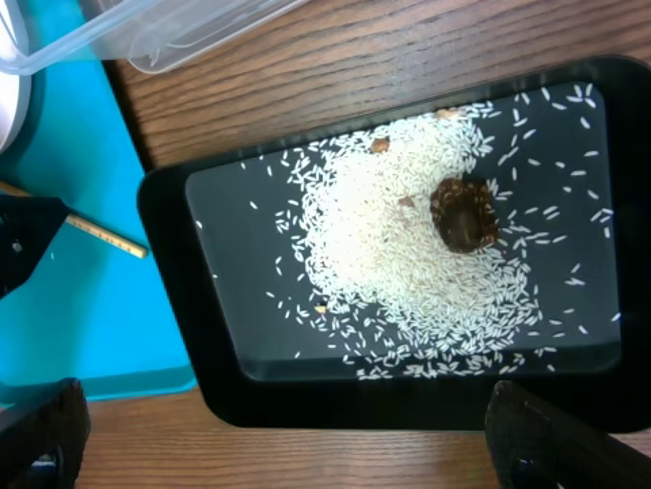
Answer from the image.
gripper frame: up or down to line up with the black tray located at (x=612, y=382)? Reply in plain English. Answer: In the gripper's frame, the vertical direction toward the black tray located at (x=612, y=382) is down.
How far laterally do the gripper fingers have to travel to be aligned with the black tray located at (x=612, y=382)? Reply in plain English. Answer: In the left-right direction, the black tray located at (x=612, y=382) is displaced from the claw by 185 mm to the right.
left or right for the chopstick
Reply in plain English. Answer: Relative to my fingers, the chopstick is on my left.
